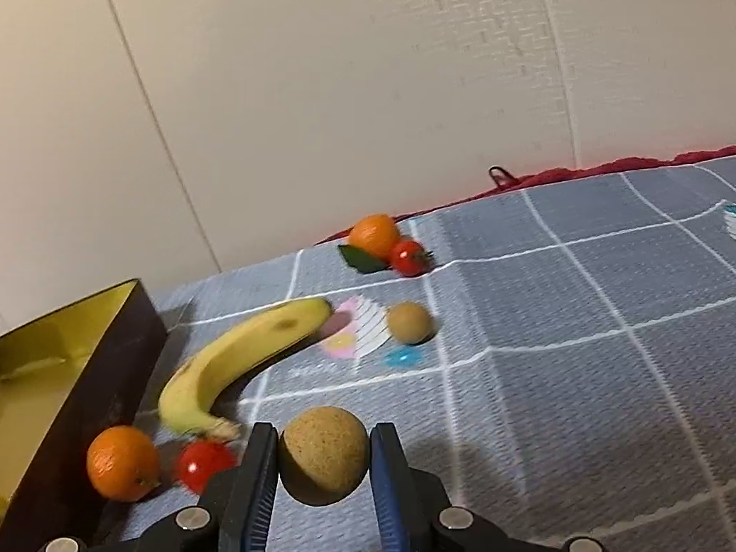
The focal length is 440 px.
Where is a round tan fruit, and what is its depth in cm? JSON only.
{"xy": [323, 455], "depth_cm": 11.1}
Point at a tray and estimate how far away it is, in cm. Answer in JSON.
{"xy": [105, 369], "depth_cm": 25.4}
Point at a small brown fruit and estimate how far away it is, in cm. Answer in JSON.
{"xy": [408, 321], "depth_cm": 23.9}
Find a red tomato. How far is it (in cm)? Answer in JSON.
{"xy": [204, 462], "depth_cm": 18.8}
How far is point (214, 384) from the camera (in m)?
0.24
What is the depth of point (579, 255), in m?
0.26
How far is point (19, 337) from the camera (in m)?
0.37
